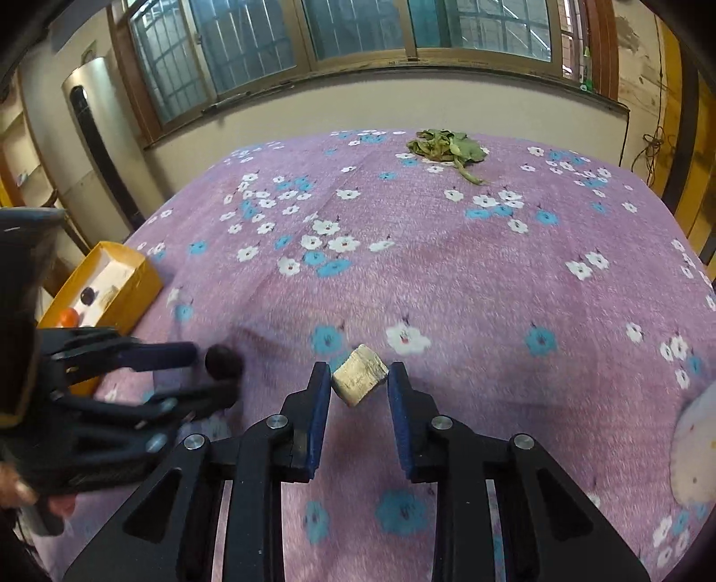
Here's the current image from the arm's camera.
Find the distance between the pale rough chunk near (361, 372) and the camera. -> around 11 centimetres
